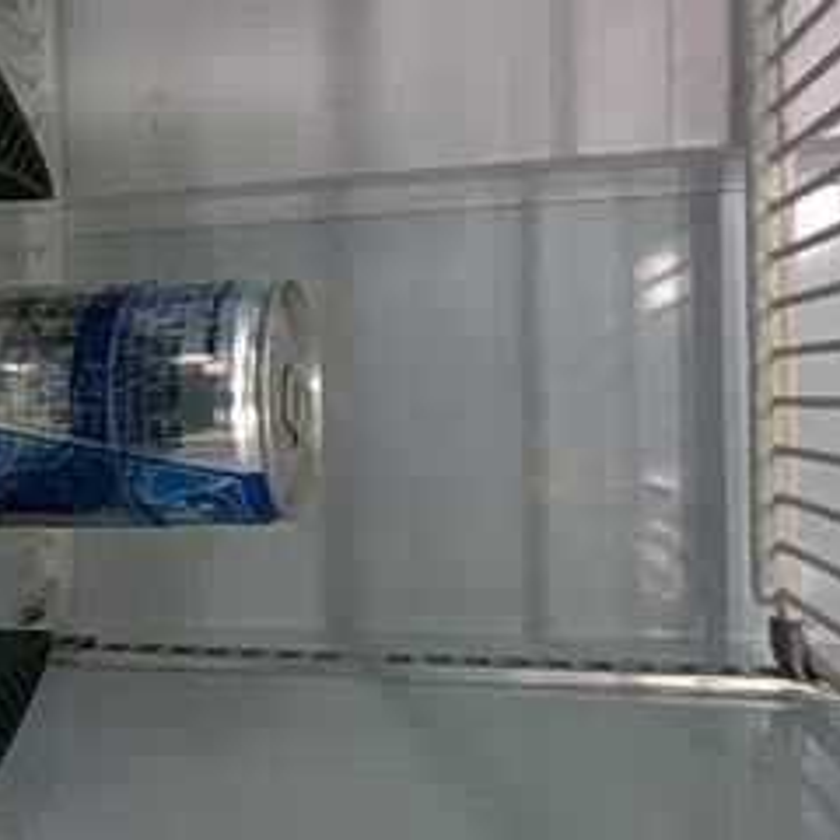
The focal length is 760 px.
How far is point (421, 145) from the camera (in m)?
0.296
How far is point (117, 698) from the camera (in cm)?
26.4
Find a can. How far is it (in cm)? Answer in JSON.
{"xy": [106, 407], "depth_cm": 14.1}
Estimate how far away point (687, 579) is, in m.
0.292
